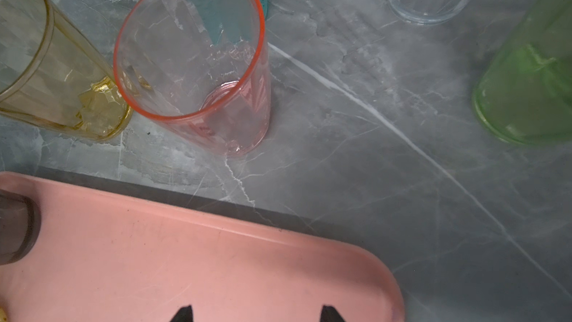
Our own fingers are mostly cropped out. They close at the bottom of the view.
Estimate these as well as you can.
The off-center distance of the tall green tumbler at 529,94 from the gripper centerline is 14.7 centimetres right.
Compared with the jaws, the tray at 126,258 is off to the left.
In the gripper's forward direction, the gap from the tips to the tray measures 9.3 centimetres.
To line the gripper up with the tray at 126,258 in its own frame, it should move 10.4 centimetres left and 5.9 centimetres down.
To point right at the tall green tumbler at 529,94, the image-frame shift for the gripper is up.
